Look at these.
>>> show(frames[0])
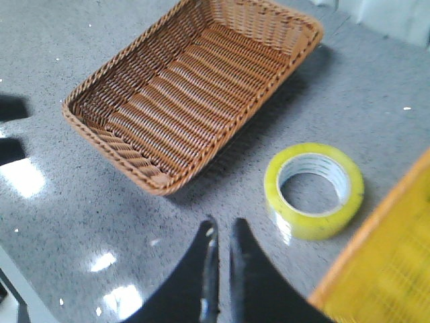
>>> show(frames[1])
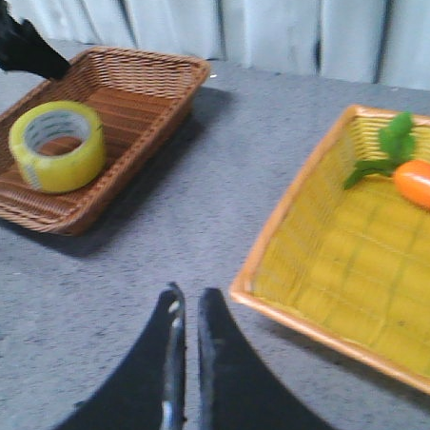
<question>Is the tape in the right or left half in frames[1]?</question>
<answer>Left</answer>
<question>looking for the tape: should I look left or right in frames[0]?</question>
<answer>Right</answer>
